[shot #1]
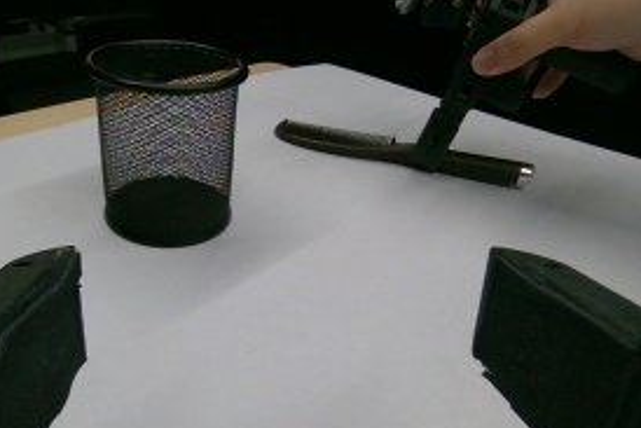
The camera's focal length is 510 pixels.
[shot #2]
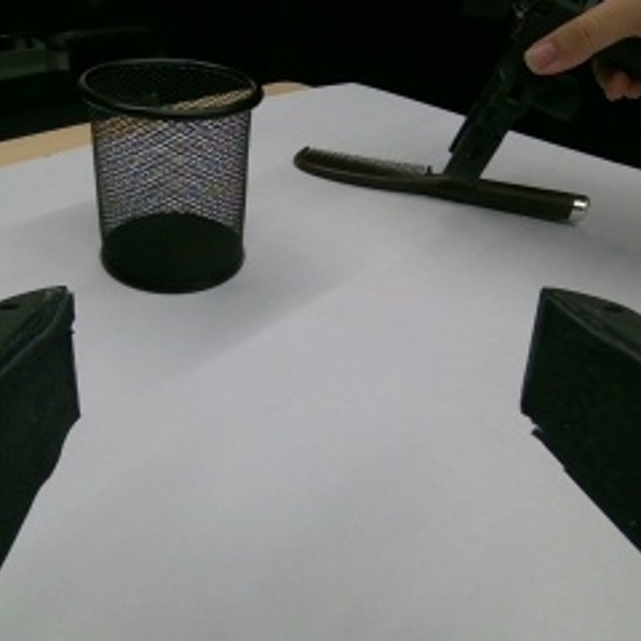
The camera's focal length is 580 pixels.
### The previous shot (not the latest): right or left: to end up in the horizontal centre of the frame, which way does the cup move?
Right.

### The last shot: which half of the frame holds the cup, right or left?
Left.

